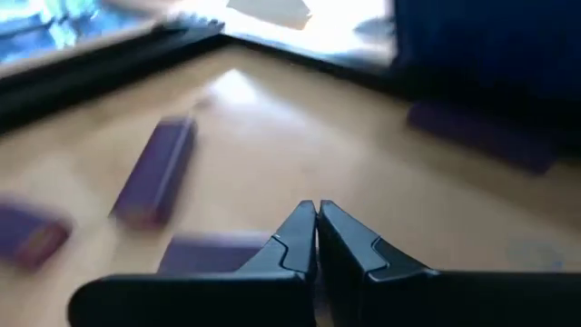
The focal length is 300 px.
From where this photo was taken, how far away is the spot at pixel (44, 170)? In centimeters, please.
About 18.0 centimeters.

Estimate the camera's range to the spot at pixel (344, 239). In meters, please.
About 0.073 meters.

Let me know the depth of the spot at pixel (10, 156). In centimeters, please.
About 19.1 centimeters.

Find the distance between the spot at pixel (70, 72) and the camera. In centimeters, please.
About 24.4 centimeters.

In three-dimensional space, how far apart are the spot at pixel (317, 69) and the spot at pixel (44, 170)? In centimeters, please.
About 21.4 centimeters.

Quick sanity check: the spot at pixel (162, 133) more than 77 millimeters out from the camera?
Yes.

